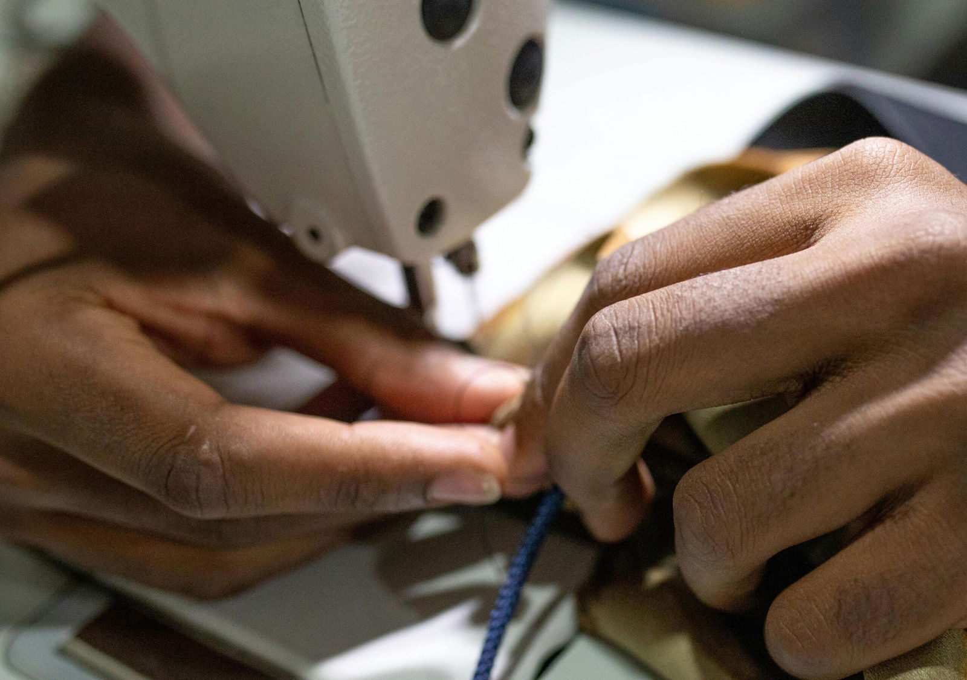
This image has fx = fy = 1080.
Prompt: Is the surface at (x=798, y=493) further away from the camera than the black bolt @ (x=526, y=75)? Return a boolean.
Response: False

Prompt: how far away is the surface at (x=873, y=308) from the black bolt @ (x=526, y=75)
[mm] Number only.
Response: 87

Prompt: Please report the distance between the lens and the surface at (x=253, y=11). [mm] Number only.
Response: 196

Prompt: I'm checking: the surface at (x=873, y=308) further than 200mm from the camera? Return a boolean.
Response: False

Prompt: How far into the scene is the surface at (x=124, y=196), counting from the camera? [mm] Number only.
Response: 238

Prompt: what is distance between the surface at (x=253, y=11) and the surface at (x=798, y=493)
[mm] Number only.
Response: 126

